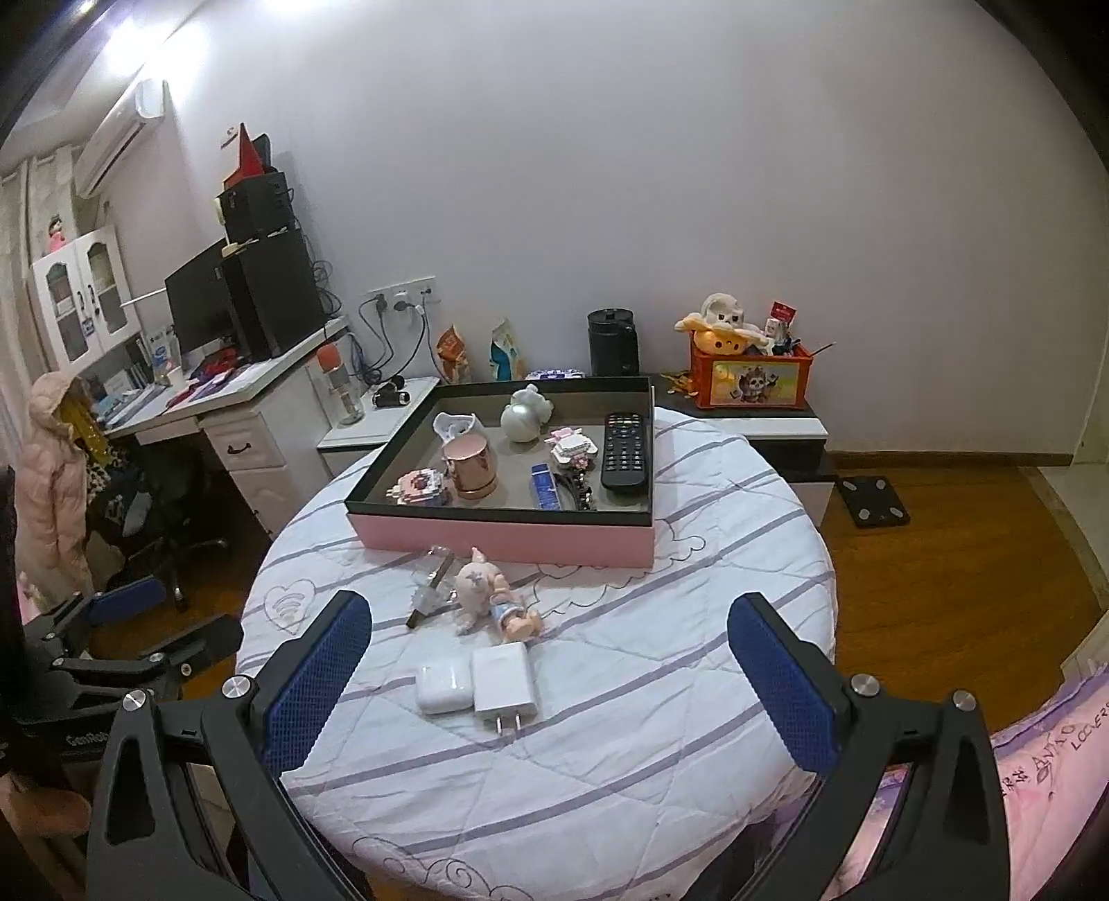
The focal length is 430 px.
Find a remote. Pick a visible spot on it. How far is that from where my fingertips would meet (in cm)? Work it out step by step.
Where the fingertips would meet: at (550, 592), depth ≈ 12.9 cm
Remote: at (625, 451), depth ≈ 43.5 cm
Forward = object depth − fingertip depth = 43.5 − 12.9 = 30.6 cm
Right of the fingertips ≈ 8.0 cm
Down from the fingertips ≈ -6.0 cm
Distance = √(forward² + right² + down²) = √(30.6² + 8.0² + (-6.0)²) = 32.2 cm
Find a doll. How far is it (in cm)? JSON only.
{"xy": [488, 595], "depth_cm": 31.1}
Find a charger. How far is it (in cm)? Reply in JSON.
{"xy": [505, 685], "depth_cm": 25.6}
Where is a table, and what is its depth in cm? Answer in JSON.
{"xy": [624, 762], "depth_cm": 21.5}
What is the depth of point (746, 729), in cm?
21.5
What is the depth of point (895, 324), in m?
1.03
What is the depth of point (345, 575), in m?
0.38
